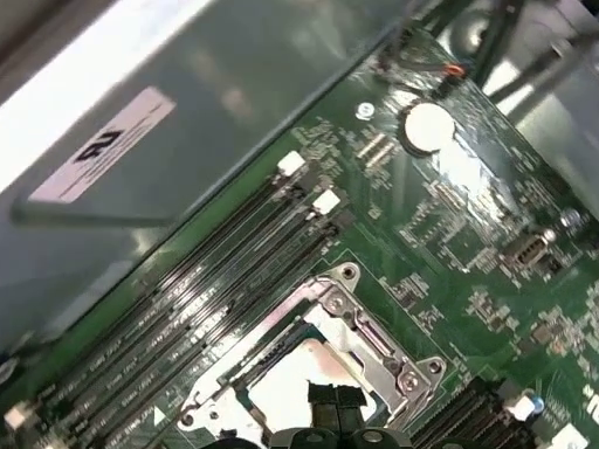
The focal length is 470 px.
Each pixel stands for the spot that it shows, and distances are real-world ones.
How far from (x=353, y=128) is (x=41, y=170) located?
5.68 inches

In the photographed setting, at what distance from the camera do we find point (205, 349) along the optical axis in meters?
0.199

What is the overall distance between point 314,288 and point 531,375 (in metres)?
0.105

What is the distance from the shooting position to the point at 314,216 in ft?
0.645

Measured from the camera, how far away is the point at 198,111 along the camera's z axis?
0.109 meters

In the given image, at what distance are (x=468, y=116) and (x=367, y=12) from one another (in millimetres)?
77

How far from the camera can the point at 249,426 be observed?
196 mm

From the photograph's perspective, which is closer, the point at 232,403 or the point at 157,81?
the point at 157,81

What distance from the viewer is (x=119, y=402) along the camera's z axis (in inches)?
7.88

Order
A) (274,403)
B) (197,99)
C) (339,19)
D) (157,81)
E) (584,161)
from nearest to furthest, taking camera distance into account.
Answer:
(157,81)
(197,99)
(339,19)
(274,403)
(584,161)

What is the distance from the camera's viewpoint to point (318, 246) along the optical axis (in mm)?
199

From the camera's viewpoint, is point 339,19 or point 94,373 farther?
point 94,373

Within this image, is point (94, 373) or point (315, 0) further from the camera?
point (94, 373)

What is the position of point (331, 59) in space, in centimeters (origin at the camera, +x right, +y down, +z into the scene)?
(1.2, -5.9, 16.6)

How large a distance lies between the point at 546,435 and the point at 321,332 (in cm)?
11.2

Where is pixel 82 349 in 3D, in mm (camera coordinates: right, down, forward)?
(-94, 54, 200)

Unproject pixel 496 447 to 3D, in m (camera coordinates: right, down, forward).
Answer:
(0.086, 0.097, 0.197)

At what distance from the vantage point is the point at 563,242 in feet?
0.663

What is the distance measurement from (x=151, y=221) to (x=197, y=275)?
4.3cm

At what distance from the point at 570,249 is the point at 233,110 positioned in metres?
0.162

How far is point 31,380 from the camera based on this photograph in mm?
201

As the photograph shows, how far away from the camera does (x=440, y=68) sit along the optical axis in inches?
7.19

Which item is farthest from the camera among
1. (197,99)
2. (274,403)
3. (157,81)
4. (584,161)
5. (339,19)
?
(584,161)
